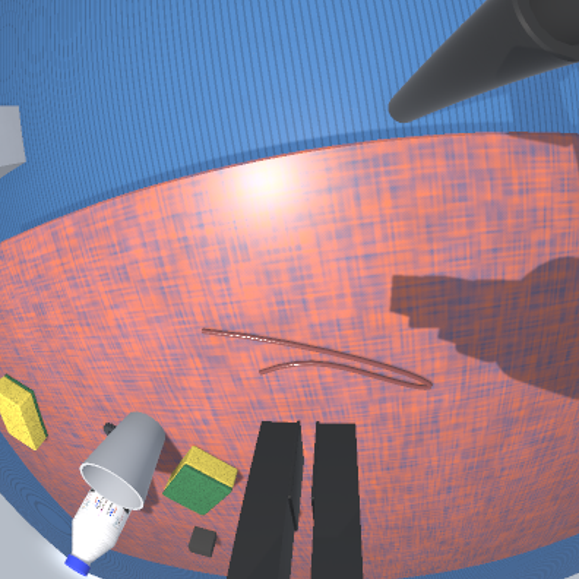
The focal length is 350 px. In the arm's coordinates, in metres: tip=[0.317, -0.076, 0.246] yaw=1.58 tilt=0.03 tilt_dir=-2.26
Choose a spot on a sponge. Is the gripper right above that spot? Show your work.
Sponge: pixel (201, 481)
Spot straight below the gripper: (329, 277)
Error right in the image ~ -0.150 m
Error up in the image ~ -0.241 m
Image right, in the arm's axes = (cos(yaw), sin(yaw)) = (cos(1.58), sin(1.58)) = (-0.009, 1.000)
Image up, in the arm's axes = (-sin(yaw), cos(yaw)) = (-1.000, -0.009)
Move = error right * image right + error up * image up = -0.150 * (-0.009, 1.000) + (-0.241) * (-1.000, -0.009) = (0.242, -0.148) m
New position = tip + move = (0.317, -0.076) + (0.242, -0.148) = (0.559, -0.224) m
Distance to move = sqrt(0.242**2 + (-0.148)**2) = 0.284 m
Lined up (within 0.02 m)? 0.284 >= 0.02, so no
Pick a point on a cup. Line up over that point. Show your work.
Cup: pixel (126, 461)
Spot straight below the gripper: (329, 277)
Error right in the image ~ -0.205 m
Error up in the image ~ -0.171 m
Image right, in the arm's axes = (cos(yaw), sin(yaw)) = (cos(1.58), sin(1.58)) = (-0.009, 1.000)
Image up, in the arm's axes = (-sin(yaw), cos(yaw)) = (-1.000, -0.009)
Move = error right * image right + error up * image up = -0.205 * (-0.009, 1.000) + (-0.171) * (-1.000, -0.009) = (0.173, -0.203) m
New position = tip + move = (0.317, -0.076) + (0.173, -0.203) = (0.490, -0.279) m
Distance to move = sqrt(0.173**2 + (-0.203)**2) = 0.267 m
Lined up to begin with (within 0.02 m)? 0.267 >= 0.02, so no
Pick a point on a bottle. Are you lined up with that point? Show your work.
Bottle: pixel (94, 531)
Spot straight below the gripper: (329, 277)
Error right in the image ~ -0.266 m
Error up in the image ~ -0.259 m
Image right, in the arm's axes = (cos(yaw), sin(yaw)) = (cos(1.58), sin(1.58)) = (-0.009, 1.000)
Image up, in the arm's axes = (-sin(yaw), cos(yaw)) = (-1.000, -0.009)
Move = error right * image right + error up * image up = -0.266 * (-0.009, 1.000) + (-0.259) * (-1.000, -0.009) = (0.261, -0.264) m
New position = tip + move = (0.317, -0.076) + (0.261, -0.264) = (0.578, -0.340) m
Distance to move = sqrt(0.261**2 + (-0.264)**2) = 0.371 m
Lined up (within 0.02 m)? 0.371 >= 0.02, so no
